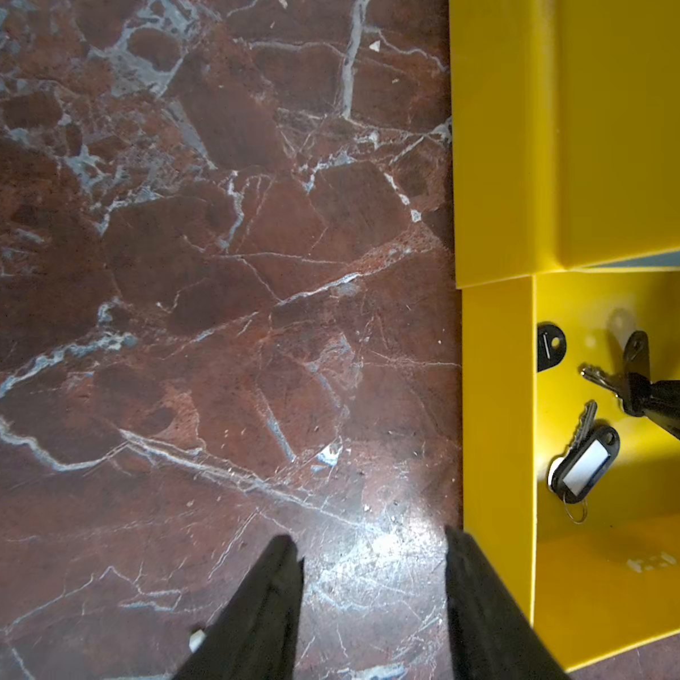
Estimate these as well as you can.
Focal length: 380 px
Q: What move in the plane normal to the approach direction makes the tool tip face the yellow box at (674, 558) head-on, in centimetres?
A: Slide 16.0 centimetres to the right and 10.0 centimetres down.
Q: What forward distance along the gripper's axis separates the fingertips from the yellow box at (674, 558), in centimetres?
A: The yellow box at (674, 558) is 6.8 centimetres ahead.
